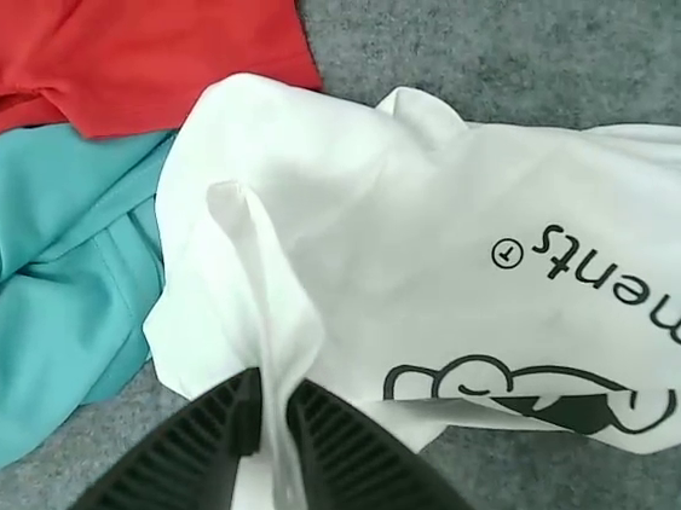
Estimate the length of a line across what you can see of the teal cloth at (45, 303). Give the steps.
Actual size ≈ 12.2 cm
Edge pixels: (45, 127), (45, 438)
Size in pixels = 438 − 127 = 311 px
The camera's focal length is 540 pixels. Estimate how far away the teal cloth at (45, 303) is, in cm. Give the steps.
Depth = focal length × actual size / size in pixels = 540 × 12.2 / 311 = 21.2 cm
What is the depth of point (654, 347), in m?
0.190
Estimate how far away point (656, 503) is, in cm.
22.7
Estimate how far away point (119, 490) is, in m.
0.091
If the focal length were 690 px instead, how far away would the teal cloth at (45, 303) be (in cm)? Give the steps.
Depth = focal length × actual size / size in pixels = 690 × 12.2 / 311 = 27.1 cm
